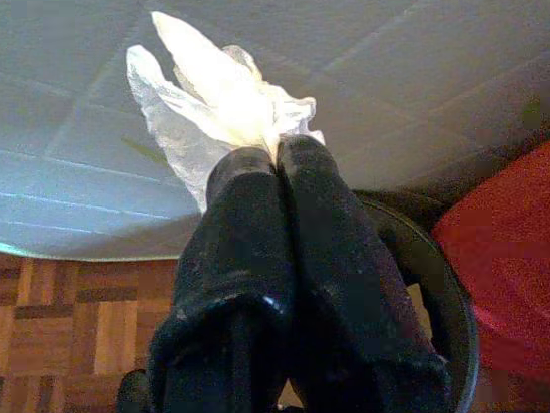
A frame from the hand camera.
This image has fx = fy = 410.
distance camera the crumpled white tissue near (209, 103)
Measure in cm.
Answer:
Close to 11.0 cm.
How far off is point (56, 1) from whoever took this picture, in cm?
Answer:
Close to 16.2 cm.
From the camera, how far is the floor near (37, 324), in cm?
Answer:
Approximately 76.8 cm.
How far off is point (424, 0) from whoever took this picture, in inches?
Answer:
The camera is 7.2 in from point (424, 0).
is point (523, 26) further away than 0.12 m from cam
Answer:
yes
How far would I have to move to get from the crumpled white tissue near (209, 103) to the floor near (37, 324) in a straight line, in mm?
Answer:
About 829 mm, straight-line.
